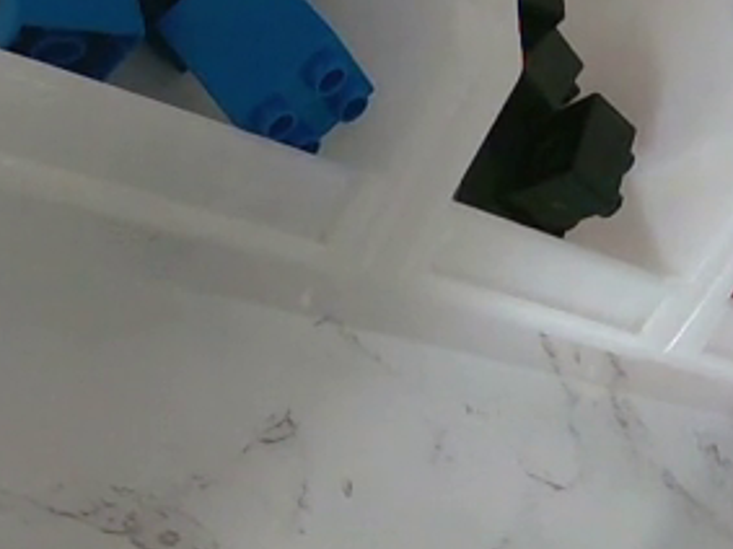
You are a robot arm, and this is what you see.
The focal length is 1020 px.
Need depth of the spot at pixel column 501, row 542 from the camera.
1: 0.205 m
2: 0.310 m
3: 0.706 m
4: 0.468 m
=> 2
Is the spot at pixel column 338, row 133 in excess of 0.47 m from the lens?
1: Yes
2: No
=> 2
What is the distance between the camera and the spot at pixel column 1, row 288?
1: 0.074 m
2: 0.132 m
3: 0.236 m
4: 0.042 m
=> 3
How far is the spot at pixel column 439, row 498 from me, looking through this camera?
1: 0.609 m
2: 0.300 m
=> 2
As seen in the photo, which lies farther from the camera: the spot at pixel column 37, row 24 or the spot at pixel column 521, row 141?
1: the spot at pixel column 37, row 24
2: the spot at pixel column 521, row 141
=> 2
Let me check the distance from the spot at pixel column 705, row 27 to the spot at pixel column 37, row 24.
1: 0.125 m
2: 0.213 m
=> 2
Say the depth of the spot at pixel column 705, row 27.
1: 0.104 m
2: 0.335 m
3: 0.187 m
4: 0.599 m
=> 2
